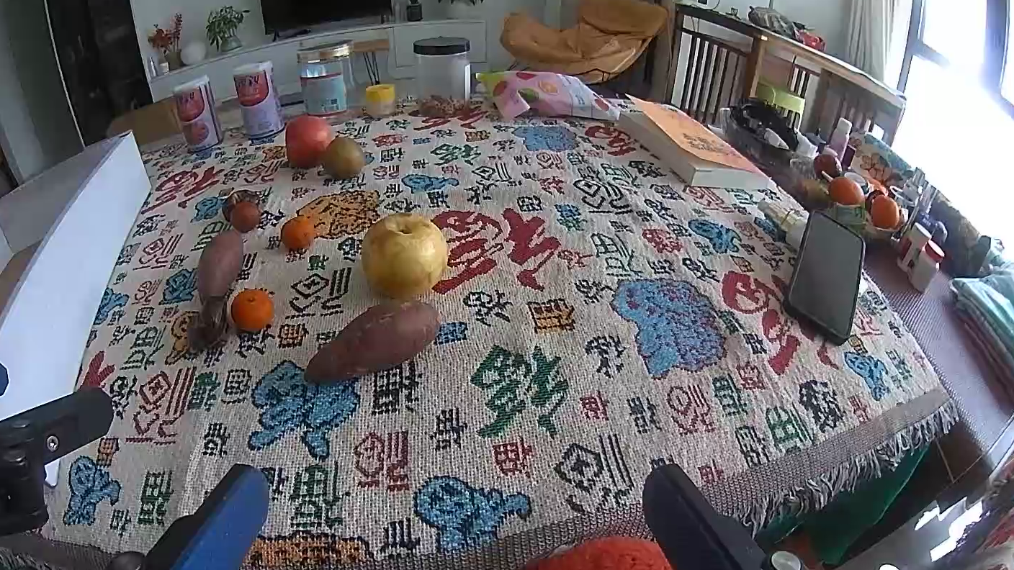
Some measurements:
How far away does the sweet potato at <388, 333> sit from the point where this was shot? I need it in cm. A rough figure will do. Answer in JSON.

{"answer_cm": 27}

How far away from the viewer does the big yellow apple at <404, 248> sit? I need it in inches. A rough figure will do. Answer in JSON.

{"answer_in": 12}

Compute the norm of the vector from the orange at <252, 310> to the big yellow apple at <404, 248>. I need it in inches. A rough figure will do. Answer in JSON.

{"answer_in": 5}

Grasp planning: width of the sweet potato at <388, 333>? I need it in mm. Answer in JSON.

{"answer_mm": 36}

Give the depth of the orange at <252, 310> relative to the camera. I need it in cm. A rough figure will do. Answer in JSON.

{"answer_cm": 30}

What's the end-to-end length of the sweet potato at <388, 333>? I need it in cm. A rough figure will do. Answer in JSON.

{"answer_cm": 9}

